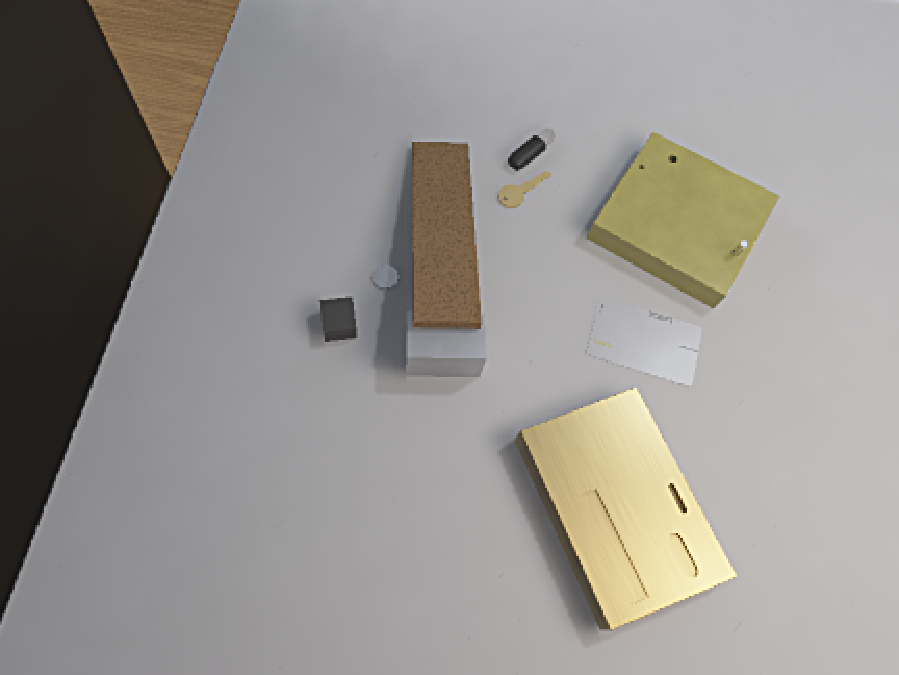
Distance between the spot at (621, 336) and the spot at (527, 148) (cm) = 18.8
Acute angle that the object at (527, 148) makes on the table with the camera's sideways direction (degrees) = 44
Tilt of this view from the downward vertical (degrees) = 22
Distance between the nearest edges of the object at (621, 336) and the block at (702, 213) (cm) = 2.1
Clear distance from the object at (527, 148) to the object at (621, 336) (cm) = 13.8
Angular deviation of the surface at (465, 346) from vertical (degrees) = 88
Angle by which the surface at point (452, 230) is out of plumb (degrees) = 76
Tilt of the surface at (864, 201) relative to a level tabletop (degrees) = 0
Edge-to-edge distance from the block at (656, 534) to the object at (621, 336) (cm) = 2.5
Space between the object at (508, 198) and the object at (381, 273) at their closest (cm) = 11.4
